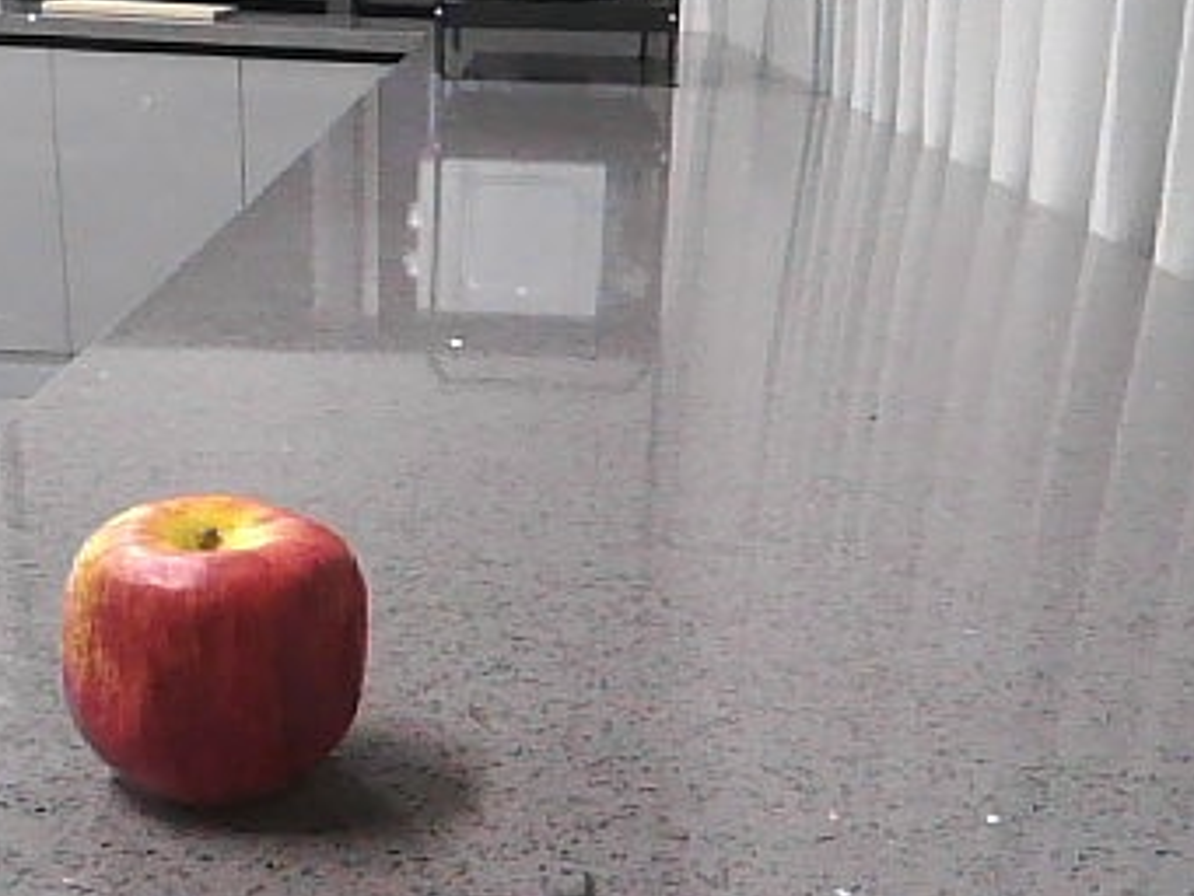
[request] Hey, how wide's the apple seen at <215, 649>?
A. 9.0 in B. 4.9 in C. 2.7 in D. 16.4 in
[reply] C.
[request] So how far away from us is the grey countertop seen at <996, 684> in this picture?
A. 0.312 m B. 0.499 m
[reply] B.
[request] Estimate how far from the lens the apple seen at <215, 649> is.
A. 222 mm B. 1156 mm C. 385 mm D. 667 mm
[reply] C.
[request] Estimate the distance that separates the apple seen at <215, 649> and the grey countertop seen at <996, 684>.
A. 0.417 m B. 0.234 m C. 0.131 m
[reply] B.
